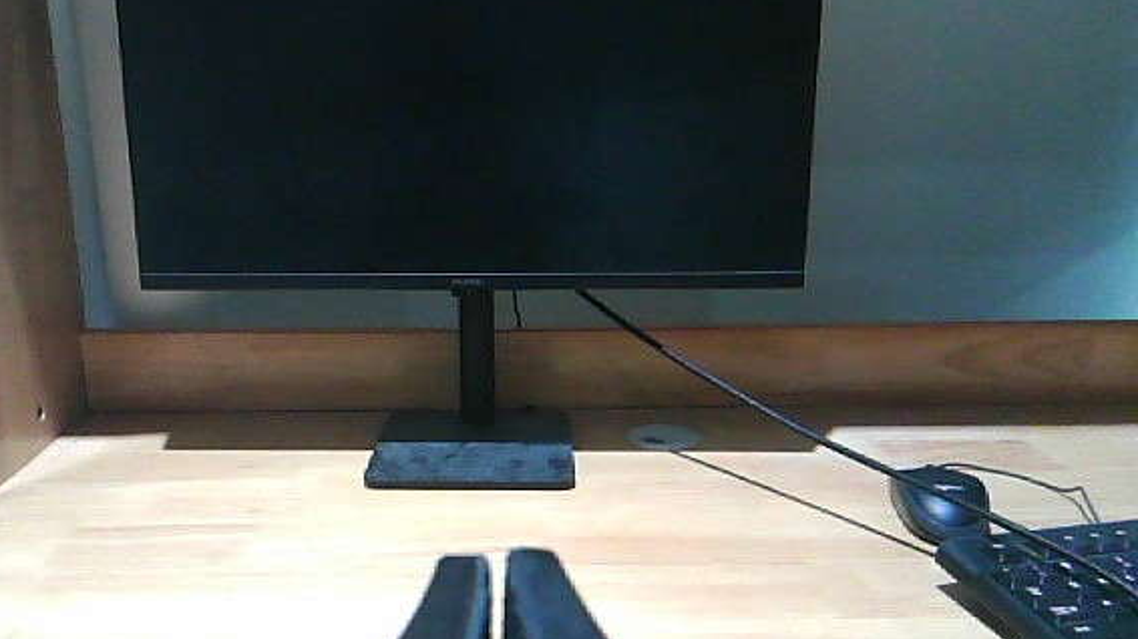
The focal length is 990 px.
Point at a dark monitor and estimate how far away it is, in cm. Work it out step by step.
Position in the image: (465, 95)
Opposite edges: (133, 206), (807, 206)
Size in the image = 807 - 133 = 674 px
Real size ≈ 54.6 cm
Distance = focal length × real size / size in the image = 990 × 54.6 / 674 = 80.2 cm
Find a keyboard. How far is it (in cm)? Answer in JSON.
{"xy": [1058, 611], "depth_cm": 56.7}
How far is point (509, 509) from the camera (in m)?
0.761
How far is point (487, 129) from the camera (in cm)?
79.5
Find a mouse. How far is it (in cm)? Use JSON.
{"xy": [937, 501], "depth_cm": 71.9}
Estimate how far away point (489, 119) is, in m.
0.793
